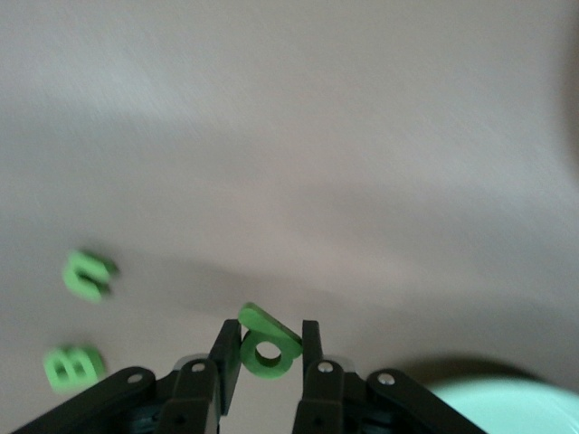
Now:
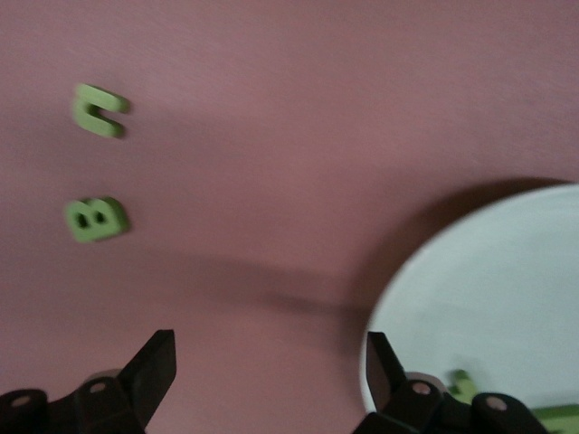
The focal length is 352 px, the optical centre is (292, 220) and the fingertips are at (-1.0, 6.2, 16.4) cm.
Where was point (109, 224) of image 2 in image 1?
[87, 376]
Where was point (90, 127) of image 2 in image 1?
[78, 290]
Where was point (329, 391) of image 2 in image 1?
out of view
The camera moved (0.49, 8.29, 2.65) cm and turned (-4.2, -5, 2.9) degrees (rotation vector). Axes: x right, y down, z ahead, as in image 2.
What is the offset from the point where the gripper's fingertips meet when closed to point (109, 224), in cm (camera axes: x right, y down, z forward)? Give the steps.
Same point in image 1: (87, 376)
Lens distortion: small
Corrected for the turn = (87, 376) rotated by (4.2, 5, -2.9) degrees = (138, 349)
Disparity in y = 349 - 224 = 125 px
Pixels from centre = 349 - 220 = 129 px
Depth = (focal length * move down - pixels from centre * move ahead) / disparity = (352 * 8.29 - 129 * 2.65) / 125 = (2918.08 - 341.85) / 125 = 2576.23 / 125 = 20.6 cm
Right of the camera = (x - centre x) * depth / focal length = (109 - 292) * 20.6 / 352 = -10.7 cm
Down from the camera = (y - centre y) * depth / focal length = (224 - 220) * 20.6 / 352 = 0.2 cm
Offset = (right, down, depth) - fingertips = (-10.7, 0.2, 20.6) - (-1.0, 6.2, 16.4) = (-9.7, -6.0, 4.2) cm
Between the fingers? no
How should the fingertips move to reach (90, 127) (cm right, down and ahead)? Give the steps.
Same point in image 1: (78, 290)
Lens distortion: small
Corrected for the turn = (78, 290) rotated by (4.2, 5, -2.9) degrees = (123, 270)
Disparity in y = 270 - 127 = 143 px
Pixels from centre = 270 - 220 = 50 px
Depth = (focal length * move down - pixels from centre * move ahead) / disparity = (352 * 8.29 - 50 * 2.65) / 143 = (2918.08 - 132.5) / 143 = 2785.58 / 143 = 19.5 cm
Right of the camera = (x - centre x) * depth / focal length = (90 - 292) * 19.5 / 352 = -11.2 cm
Down from the camera = (y - centre y) * depth / focal length = (127 - 220) * 19.5 / 352 = -5.2 cm
Offset = (right, down, depth) - fingertips = (-11.2, -5.2, 19.5) - (-1.0, 6.2, 16.4) = (-10.2, -11.4, 3.1) cm
Between the fingers? no
